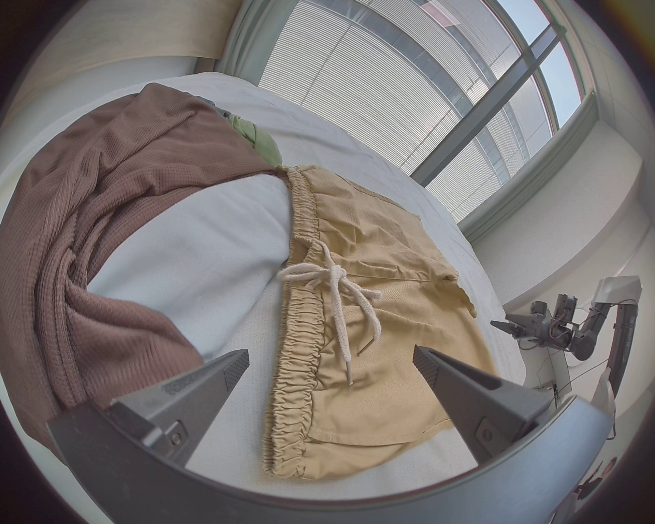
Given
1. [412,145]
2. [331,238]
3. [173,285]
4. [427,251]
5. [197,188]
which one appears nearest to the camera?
[173,285]

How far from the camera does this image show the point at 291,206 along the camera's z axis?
193 mm

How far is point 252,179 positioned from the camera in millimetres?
167

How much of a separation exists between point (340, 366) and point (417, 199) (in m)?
0.833

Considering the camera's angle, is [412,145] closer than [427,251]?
No

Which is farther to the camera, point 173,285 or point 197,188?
point 197,188

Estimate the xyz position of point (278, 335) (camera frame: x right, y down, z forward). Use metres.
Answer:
(-0.040, 0.060, 0.137)

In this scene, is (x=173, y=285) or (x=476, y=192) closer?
(x=173, y=285)

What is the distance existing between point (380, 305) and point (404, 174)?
113.5 cm

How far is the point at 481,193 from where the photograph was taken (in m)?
1.313

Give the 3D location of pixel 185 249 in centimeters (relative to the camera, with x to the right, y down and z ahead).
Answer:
(-8.7, -0.8, 9.0)

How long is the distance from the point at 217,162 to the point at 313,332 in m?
0.182

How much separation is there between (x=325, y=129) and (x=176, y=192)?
0.698 metres

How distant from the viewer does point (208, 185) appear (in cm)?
12.7

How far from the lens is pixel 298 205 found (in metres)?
0.193

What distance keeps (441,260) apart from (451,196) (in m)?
1.446

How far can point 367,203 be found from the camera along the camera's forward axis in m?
0.351

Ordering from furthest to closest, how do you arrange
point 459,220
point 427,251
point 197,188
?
point 459,220, point 427,251, point 197,188

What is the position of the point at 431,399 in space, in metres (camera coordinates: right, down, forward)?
(0.121, 0.160, 0.155)

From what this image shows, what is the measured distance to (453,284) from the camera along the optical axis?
29.1 cm

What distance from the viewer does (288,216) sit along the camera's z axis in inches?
7.31

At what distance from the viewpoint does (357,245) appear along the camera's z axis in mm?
225

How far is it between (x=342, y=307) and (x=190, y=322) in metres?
0.116
